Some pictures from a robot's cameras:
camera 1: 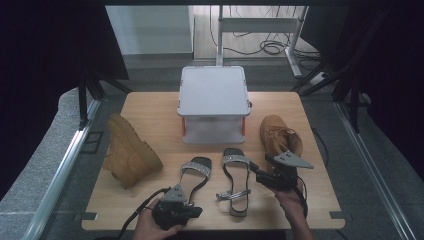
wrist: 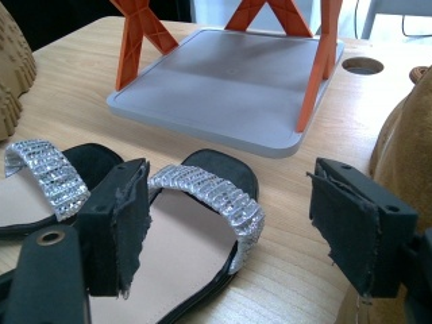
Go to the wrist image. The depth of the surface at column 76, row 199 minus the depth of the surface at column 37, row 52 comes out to -304 millimetres.
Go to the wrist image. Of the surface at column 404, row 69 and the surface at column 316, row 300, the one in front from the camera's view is the surface at column 316, row 300.
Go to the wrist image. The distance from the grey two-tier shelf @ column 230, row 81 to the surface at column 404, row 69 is 219 millimetres.
